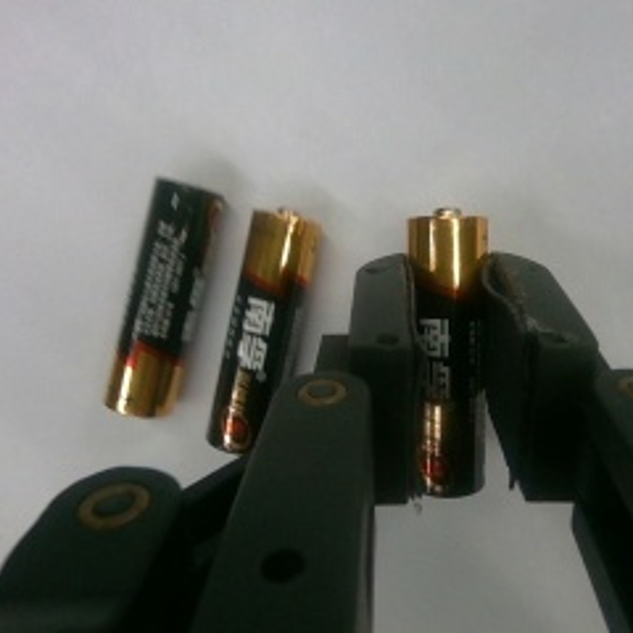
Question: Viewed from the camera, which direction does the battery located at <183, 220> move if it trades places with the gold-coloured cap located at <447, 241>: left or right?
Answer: right

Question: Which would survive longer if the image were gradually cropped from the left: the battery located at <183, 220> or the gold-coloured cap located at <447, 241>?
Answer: the gold-coloured cap

